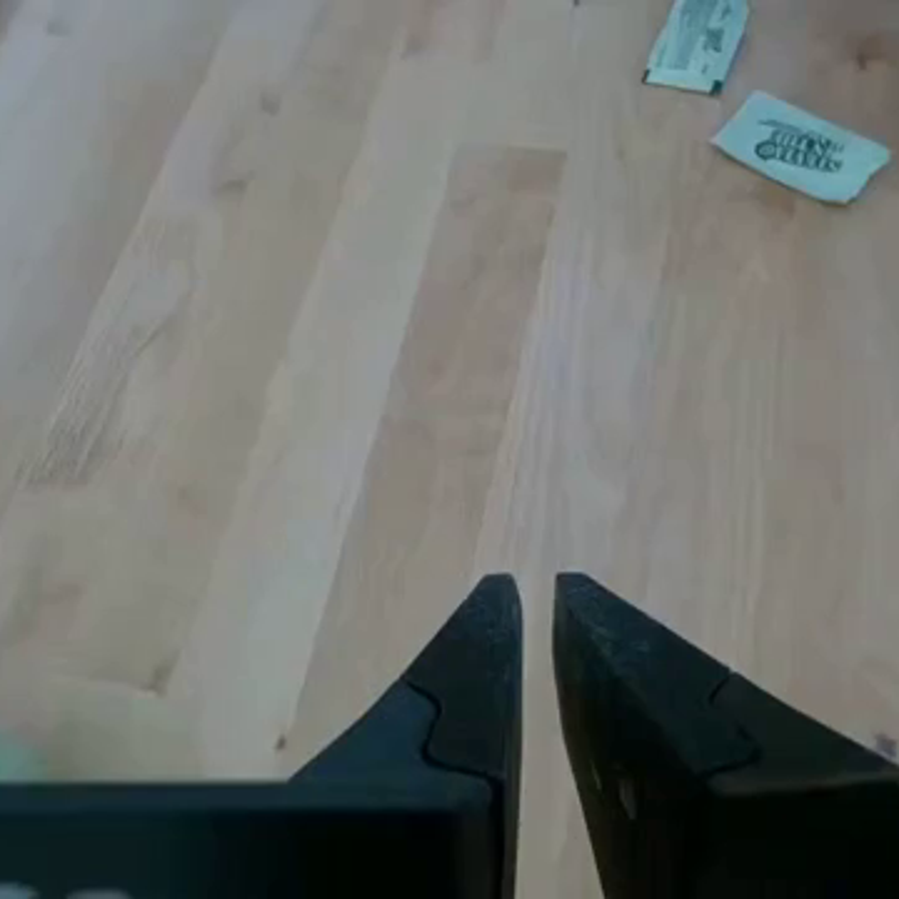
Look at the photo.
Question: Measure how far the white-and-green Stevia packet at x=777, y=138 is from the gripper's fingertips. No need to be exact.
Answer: Approximately 11 in.

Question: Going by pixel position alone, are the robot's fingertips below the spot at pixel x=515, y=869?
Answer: No.

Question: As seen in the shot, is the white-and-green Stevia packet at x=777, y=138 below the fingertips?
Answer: No.

